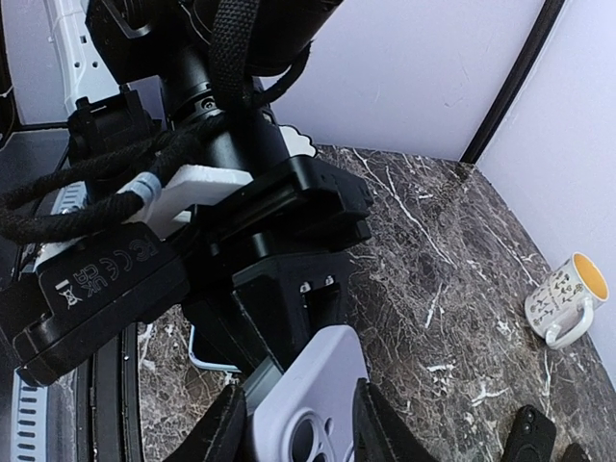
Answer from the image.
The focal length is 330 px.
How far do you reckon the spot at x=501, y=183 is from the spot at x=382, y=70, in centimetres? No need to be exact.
40 cm.
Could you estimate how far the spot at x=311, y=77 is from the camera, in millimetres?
536 mm.
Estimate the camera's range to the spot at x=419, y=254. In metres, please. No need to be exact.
0.45 m.
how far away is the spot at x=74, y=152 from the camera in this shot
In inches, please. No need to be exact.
10 in.
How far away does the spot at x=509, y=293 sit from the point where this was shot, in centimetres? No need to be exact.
44 cm.
